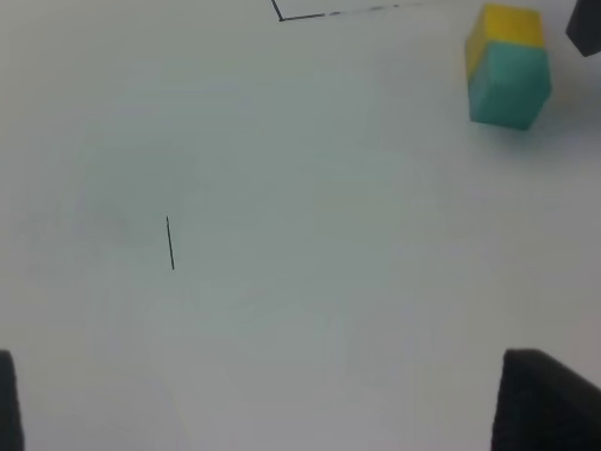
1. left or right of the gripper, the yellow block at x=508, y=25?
right
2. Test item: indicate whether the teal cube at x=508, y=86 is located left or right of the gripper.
For the teal cube at x=508, y=86, it's right.
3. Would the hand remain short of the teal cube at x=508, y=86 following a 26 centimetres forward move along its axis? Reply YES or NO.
YES.
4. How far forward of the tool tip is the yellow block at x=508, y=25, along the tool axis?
Close to 396 millimetres.
